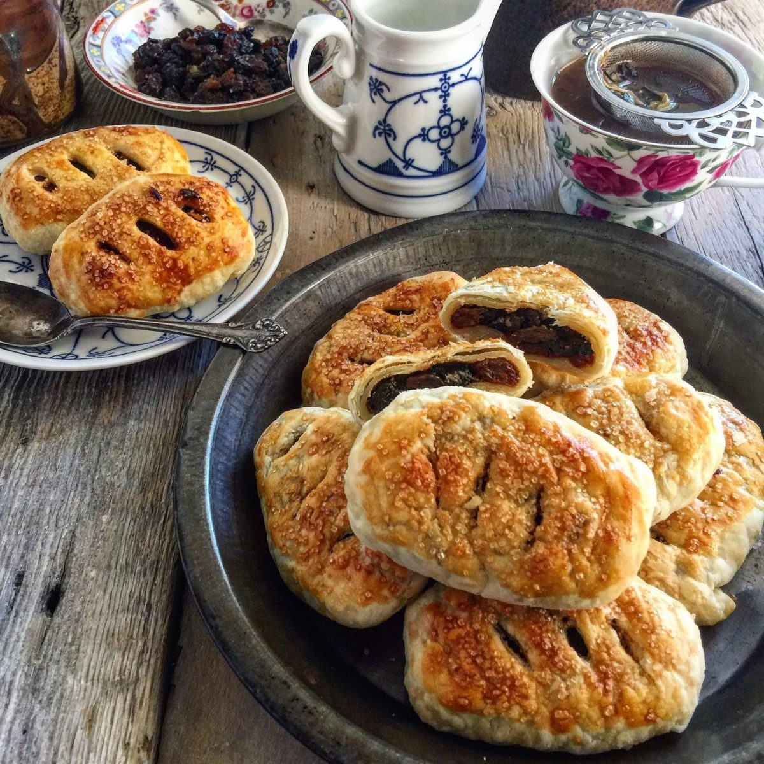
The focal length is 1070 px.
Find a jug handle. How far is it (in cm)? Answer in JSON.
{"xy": [340, 65], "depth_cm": 45.4}
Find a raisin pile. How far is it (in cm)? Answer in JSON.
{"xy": [214, 66], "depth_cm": 52.0}
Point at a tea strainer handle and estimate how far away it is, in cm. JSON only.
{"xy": [612, 26], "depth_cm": 46.5}
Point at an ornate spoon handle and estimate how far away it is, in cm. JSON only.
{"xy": [203, 331], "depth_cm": 41.1}
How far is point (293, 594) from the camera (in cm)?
36.7
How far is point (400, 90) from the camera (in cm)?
44.7
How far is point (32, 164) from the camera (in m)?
0.456
